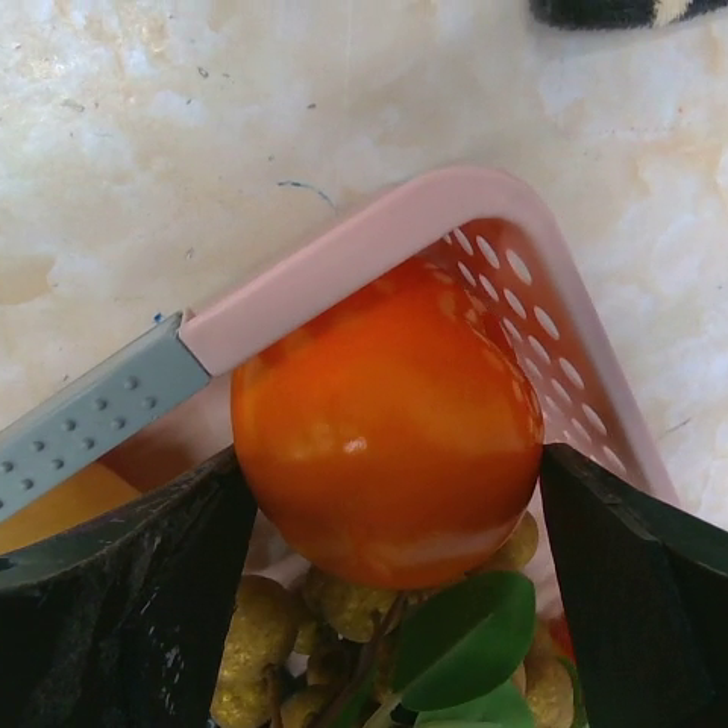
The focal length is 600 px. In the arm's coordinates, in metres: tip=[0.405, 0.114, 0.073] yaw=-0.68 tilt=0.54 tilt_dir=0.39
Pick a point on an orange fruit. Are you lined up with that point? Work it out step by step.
Orange fruit: at (390, 423)
Going straight down, the gripper lands at: (400, 449)
Gap right in the picture ≈ -0.010 m
Gap up in the picture ≈ 0.022 m
Picture right, in the arm's axes = (cos(yaw), sin(yaw)) = (cos(-0.68), sin(-0.68)) = (0.778, -0.629)
Picture up, in the arm's axes = (-sin(yaw), cos(yaw)) = (0.629, 0.778)
Move = gap right × picture right + gap up × picture up = -0.010 × (0.778, -0.629) + 0.022 × (0.629, 0.778) = (0.006, 0.023) m
Target = tip + move = (0.405, 0.114) + (0.006, 0.023) = (0.411, 0.137) m
Distance to move = √(0.006² + 0.023²) = 0.024 m
Lined up (within 0.02 m)? 0.024 ≥ 0.02, so no
